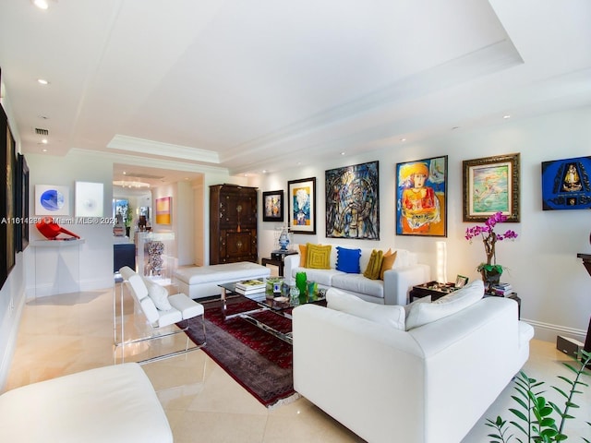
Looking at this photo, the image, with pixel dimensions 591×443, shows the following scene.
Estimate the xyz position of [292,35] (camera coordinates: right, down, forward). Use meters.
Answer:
(-0.03, -1.49, 2.48)

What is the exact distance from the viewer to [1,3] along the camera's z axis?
168cm

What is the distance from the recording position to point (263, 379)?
2.57 meters

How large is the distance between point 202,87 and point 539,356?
4435 millimetres

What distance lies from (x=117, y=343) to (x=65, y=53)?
2618 mm

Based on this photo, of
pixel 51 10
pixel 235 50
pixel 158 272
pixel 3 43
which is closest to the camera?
pixel 51 10

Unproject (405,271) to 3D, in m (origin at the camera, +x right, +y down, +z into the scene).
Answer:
(1.44, 0.66, 4.04)

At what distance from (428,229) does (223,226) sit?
4716mm

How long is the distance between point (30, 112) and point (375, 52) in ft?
11.8

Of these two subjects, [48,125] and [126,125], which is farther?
[126,125]

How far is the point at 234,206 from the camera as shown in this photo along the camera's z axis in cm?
762

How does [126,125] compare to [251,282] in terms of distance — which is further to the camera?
[126,125]

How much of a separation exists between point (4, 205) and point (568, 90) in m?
4.72

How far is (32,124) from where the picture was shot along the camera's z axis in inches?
145

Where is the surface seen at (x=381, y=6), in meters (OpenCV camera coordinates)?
(0.60, -1.50, 2.15)

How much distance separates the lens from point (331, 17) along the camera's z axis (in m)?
2.26

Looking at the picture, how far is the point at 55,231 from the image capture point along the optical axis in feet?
16.9

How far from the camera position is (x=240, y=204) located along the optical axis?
7.72 m

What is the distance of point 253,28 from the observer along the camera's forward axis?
2400 mm

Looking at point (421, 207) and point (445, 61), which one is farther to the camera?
point (421, 207)

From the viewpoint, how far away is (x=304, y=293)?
3574mm

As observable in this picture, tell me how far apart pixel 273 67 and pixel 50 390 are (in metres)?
2.95

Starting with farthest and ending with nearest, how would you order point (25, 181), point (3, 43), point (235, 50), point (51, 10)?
point (25, 181)
point (235, 50)
point (3, 43)
point (51, 10)
